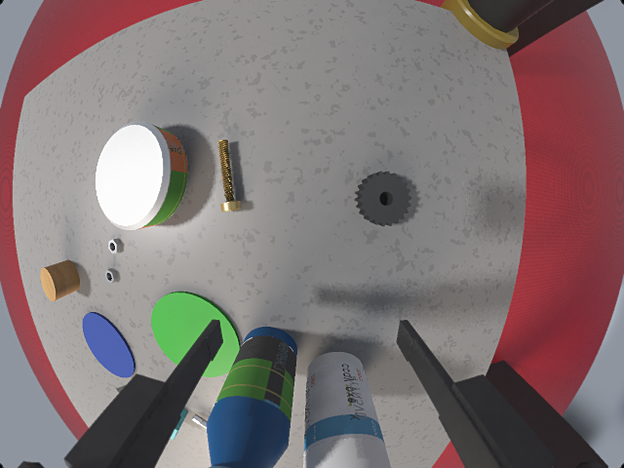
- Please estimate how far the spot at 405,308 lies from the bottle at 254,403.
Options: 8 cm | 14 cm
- 14 cm
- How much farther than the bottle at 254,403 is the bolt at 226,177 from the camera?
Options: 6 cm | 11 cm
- 6 cm
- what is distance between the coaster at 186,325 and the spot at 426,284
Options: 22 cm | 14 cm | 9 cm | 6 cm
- 22 cm
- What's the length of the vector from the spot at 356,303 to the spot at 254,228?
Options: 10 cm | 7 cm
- 10 cm
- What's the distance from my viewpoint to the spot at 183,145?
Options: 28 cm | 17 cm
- 17 cm
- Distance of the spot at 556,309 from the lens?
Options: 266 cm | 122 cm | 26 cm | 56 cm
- 122 cm
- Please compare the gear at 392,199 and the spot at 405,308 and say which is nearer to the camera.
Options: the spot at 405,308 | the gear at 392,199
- the gear at 392,199
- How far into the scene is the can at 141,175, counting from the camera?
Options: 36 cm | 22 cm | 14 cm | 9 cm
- 14 cm
